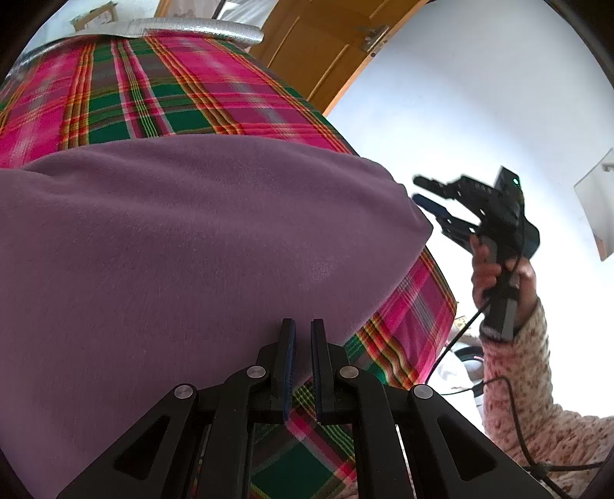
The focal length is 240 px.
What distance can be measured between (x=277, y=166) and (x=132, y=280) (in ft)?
0.424

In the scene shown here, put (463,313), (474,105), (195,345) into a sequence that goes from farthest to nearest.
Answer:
(463,313) → (474,105) → (195,345)

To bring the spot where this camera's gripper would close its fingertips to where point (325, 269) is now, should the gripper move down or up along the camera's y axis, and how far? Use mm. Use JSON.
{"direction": "up", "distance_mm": 31}

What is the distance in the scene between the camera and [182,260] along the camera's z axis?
0.109 metres

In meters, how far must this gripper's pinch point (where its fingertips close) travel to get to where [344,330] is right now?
0.028

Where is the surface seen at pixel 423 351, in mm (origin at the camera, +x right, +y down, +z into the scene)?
(105, 78, 182)

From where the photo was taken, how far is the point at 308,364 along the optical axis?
0.399 feet

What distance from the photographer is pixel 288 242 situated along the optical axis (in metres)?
0.149

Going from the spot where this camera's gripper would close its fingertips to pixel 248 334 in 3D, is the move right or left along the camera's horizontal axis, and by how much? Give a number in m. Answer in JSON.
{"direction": "left", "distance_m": 0.028}

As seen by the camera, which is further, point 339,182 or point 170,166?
point 339,182

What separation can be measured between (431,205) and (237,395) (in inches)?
12.65

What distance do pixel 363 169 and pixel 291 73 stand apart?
4.181 ft

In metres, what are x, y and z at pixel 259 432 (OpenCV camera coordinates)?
(-0.023, 0.085, 0.096)

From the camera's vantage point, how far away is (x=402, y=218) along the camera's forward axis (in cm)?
23.9

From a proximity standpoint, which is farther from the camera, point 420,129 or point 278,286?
point 420,129

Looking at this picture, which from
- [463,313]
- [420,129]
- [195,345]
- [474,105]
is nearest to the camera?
[195,345]

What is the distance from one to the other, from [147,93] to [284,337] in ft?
0.892

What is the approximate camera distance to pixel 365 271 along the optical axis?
175 millimetres

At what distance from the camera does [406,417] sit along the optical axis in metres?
0.061

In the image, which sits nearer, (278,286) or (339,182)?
(278,286)

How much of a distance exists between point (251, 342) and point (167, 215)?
82 mm

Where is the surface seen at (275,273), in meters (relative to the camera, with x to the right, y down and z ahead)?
(-0.017, 0.006, 0.134)

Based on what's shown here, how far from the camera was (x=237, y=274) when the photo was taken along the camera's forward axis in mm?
122

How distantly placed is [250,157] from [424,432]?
18.3 cm

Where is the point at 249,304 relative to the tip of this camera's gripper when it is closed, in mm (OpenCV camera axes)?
(-29, -14, -12)

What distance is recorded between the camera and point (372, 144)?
3.752ft

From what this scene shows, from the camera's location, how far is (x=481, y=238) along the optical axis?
22.0cm
